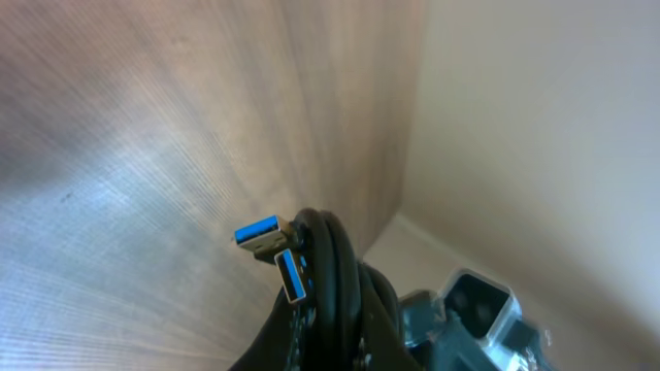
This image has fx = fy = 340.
depth of the spot at pixel column 155, row 288 relative to the spot at pixel column 75, row 20, how much more
Answer in a sentence.
That's about 14.2 cm.

Distance from camera to the spot at pixel column 24, row 25: does it exceed 30 cm? Write 1 for yes and 0 for no.
0

Work out how far the spot at pixel column 185, row 150 is from the camera's viewpoint. Answer in a sentence.
Its depth is about 24.7 cm.

Depth order question: does the spot at pixel column 263, row 30 come after the spot at pixel column 284, row 140 going away from the camera? Write 1 for yes and 0 for no.
0

what depth is the spot at pixel column 631, row 120 at
Tell me briefly.
Somewhere near 37.4 cm.

Measure the spot at pixel column 263, row 30 to the spot at pixel column 631, row 120, straight line. Answer in a sentence.
They're about 41.2 cm apart.

